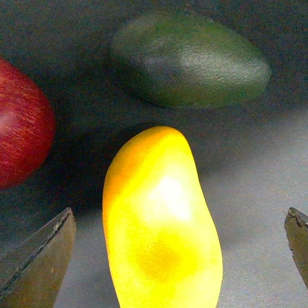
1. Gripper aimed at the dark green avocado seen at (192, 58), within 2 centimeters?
No.
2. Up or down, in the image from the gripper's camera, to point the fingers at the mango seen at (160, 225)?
down
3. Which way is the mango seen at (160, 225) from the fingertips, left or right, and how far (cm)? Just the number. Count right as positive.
-0.5
